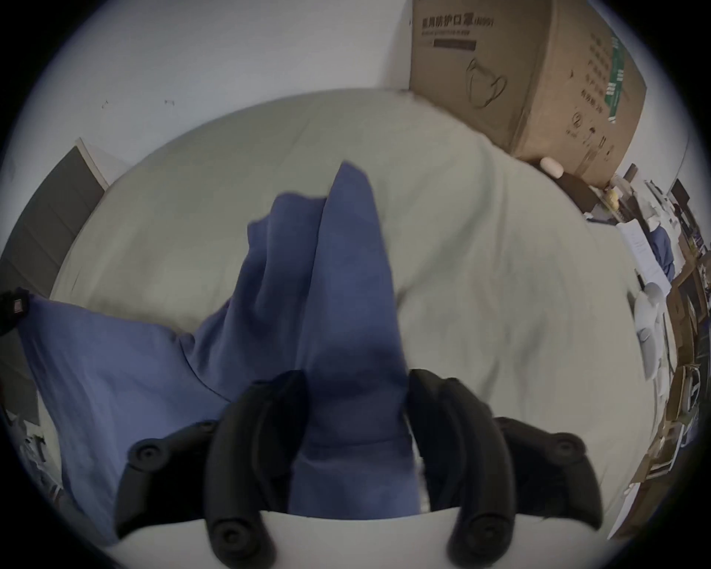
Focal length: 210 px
(1) Does the gap between the lens and the spot at (306, 162) exceed 10 cm?
a. Yes
b. No
Solution: a
(2) If you measured straight from the spot at (528, 340) to the spot at (445, 279) with a ruler, what would you get?
a. 17.4 cm
b. 7.9 cm
c. 3.6 cm
Solution: b
(3) Is it the spot at (528, 340) or the spot at (490, 150) that's closer to the camera?
a. the spot at (528, 340)
b. the spot at (490, 150)
Solution: a
(4) How far into the scene is the spot at (375, 203), counting from the camera?
a. 18.1 cm
b. 28.4 cm
Solution: a
(5) Find the distance between the spot at (346, 277) and the camera.
a. 7.6 cm
b. 12.7 cm
Solution: b
